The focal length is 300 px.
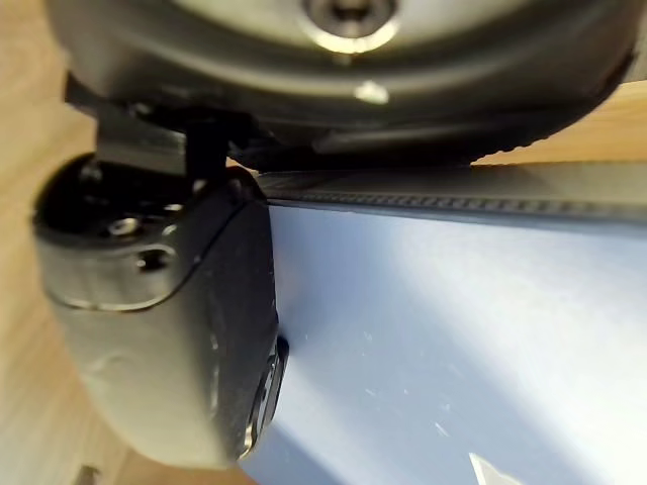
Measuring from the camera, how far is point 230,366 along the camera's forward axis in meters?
0.073

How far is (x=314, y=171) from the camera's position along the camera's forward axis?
8.2 cm

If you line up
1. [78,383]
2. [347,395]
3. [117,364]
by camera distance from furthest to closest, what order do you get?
[78,383]
[347,395]
[117,364]

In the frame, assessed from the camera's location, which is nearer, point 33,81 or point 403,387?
point 403,387

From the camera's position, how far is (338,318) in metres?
0.082

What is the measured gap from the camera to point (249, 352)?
0.266 feet

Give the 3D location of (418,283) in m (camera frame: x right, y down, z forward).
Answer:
(0.018, 0.007, 0.061)

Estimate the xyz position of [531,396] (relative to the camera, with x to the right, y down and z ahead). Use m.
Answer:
(0.039, 0.029, 0.059)

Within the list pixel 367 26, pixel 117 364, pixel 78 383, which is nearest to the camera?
pixel 367 26

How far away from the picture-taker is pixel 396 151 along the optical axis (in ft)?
0.219

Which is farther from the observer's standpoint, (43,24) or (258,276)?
(43,24)

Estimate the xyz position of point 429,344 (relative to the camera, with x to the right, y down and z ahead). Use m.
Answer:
(0.022, 0.021, 0.067)

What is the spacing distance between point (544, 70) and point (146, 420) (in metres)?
0.102

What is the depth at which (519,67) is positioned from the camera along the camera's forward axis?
0.043m

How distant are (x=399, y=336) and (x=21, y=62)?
401mm

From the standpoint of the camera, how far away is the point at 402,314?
68 millimetres

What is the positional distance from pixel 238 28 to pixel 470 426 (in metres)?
0.092

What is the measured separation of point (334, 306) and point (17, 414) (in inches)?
11.65

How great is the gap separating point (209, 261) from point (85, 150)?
1.128 feet

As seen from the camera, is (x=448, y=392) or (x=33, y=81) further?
(x=33, y=81)

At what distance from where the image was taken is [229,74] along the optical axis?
0.045 metres

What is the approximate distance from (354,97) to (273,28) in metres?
0.014

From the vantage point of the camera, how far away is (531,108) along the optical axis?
0.051 meters
